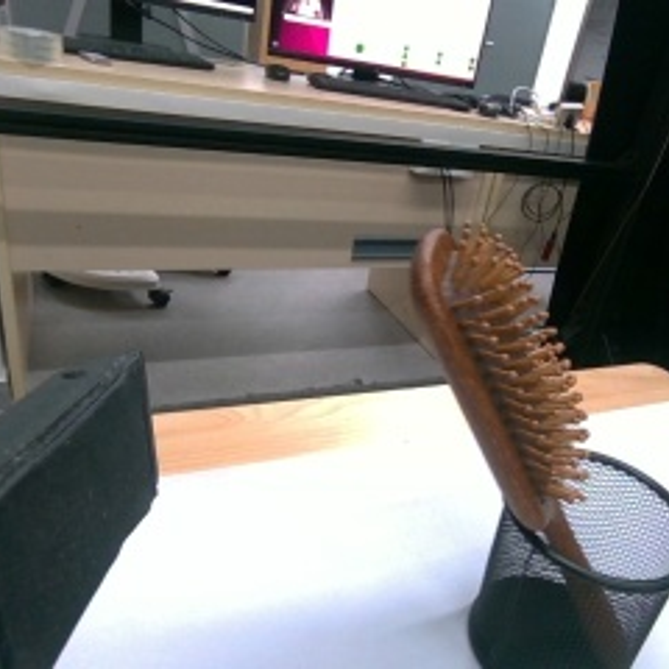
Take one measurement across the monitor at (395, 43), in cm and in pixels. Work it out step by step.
Physical size ≈ 61.9 cm
Edge pixels: (268, 43), (483, 43)
Size in pixels = 483 - 268 = 215 px
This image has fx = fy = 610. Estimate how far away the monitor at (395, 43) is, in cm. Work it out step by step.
Distance = focal length · physical size / size in pixels = 610 · 61.9 / 215 = 175.6 cm
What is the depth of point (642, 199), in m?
1.37
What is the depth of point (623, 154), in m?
1.39
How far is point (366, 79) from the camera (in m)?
1.70
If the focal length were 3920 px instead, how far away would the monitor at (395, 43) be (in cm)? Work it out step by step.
Distance = focal length · physical size / size in pixels = 3920 · 61.9 / 215 = 1128.6 cm
